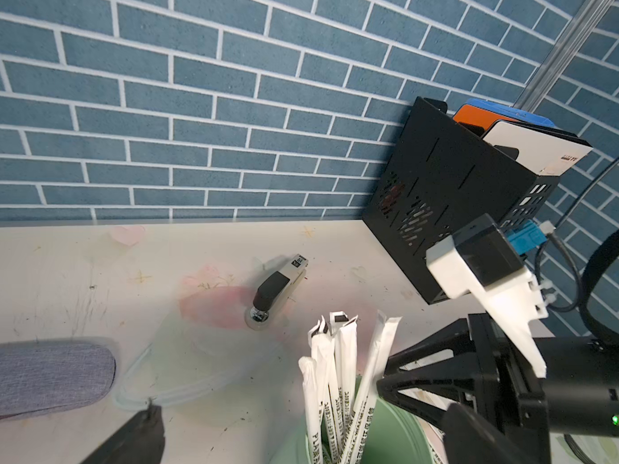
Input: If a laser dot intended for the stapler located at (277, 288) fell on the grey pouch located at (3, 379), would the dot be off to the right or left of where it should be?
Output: left
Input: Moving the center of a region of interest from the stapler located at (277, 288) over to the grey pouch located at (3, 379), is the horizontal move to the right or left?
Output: left
